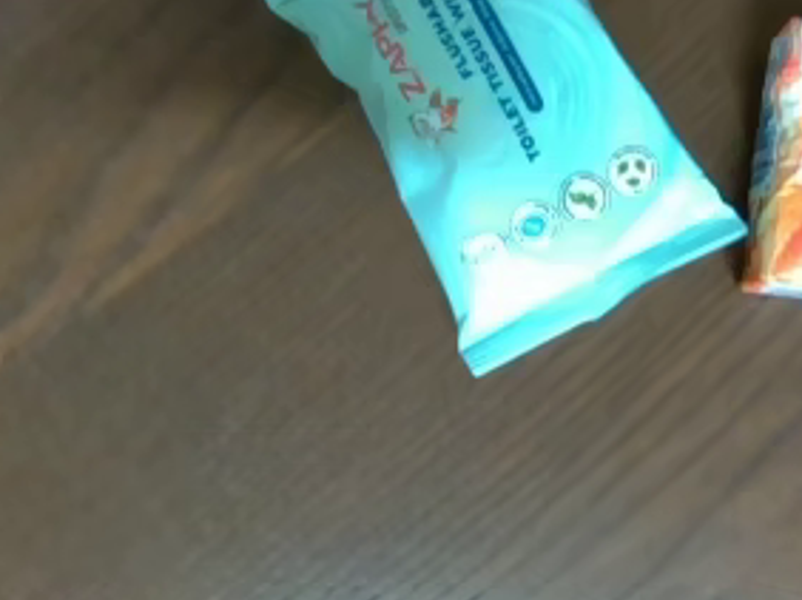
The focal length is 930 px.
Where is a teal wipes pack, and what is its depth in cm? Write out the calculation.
Location: (558, 197)
Endpoints: (392, 166), (613, 42)
Size in the image = √((613 − 392)² + (166 − 42)²) = 253 px
Actual size ≈ 6.9 cm
Depth = focal length × actual size ÷ size in the image = 930 × 6.9 ÷ 253 = 25.4 cm
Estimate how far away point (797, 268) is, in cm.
24.3
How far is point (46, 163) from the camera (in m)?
0.292
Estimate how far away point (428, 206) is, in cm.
25.8
